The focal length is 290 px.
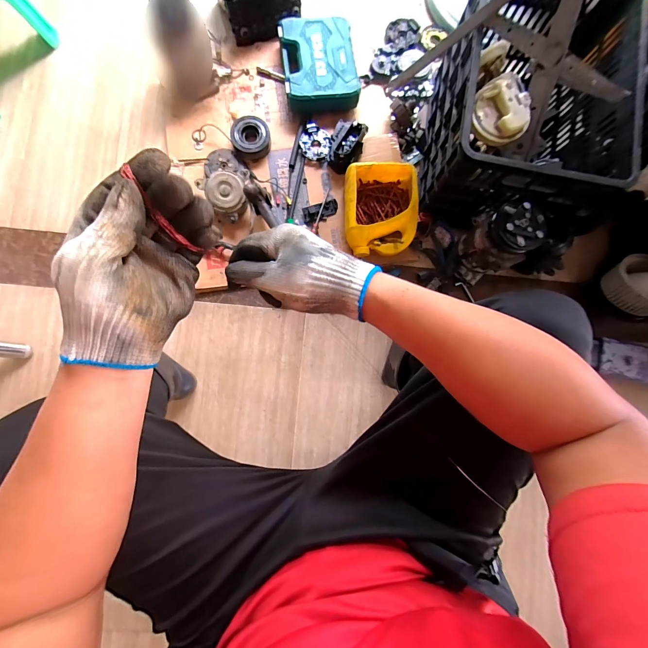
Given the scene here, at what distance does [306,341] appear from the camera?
792mm

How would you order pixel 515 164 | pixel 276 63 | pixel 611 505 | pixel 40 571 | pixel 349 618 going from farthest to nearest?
pixel 276 63
pixel 515 164
pixel 349 618
pixel 40 571
pixel 611 505

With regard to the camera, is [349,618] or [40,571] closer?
[40,571]

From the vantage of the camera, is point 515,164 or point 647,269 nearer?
point 515,164

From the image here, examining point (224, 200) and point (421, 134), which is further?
point (421, 134)

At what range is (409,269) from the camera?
784 mm

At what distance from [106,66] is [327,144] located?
0.692m

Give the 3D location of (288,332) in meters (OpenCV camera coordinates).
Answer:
(-0.095, 0.022, 0.792)

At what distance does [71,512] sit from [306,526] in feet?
0.845

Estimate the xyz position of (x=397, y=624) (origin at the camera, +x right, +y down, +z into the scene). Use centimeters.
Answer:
(6.2, 25.3, 24.7)

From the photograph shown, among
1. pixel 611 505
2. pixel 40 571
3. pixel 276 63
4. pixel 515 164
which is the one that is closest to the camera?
pixel 611 505

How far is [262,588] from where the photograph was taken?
1.118 ft

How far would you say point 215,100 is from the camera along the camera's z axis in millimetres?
834

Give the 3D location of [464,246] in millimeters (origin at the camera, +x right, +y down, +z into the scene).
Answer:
(355, -195, 740)

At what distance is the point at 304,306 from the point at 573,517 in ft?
0.786

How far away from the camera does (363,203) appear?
783 millimetres

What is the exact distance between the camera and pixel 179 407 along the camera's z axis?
2.460ft

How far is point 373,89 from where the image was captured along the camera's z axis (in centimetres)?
83.4

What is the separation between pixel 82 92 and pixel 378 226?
3.107 feet

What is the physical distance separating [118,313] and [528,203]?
2.451ft

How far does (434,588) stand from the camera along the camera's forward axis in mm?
328

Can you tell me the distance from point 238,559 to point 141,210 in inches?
16.46

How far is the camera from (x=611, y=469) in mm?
202
